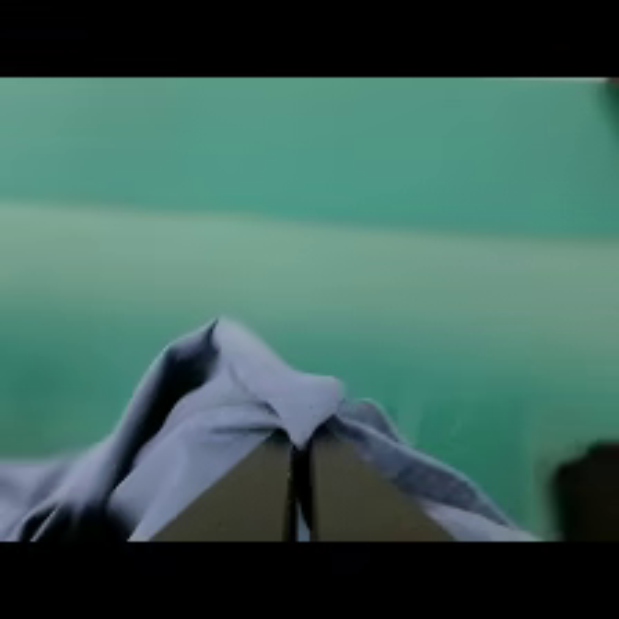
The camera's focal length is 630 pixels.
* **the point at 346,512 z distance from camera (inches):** 4.6
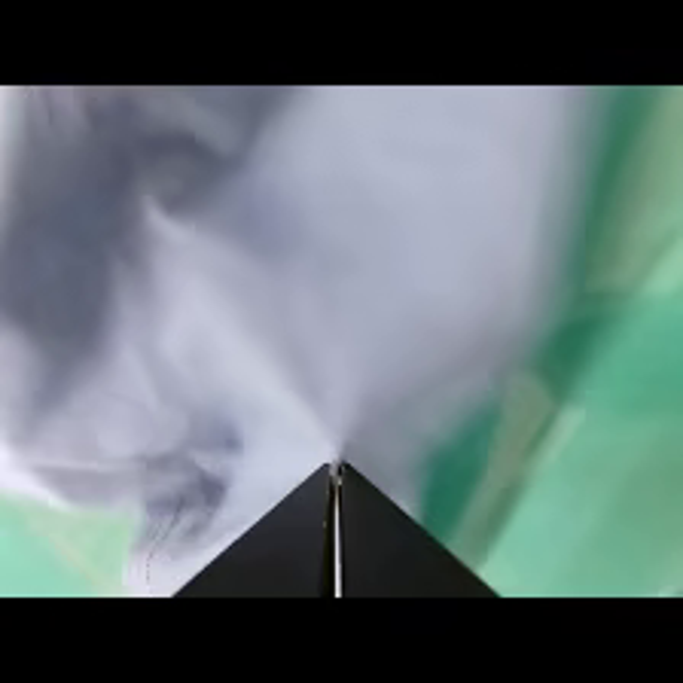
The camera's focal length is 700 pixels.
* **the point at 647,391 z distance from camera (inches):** 7.1
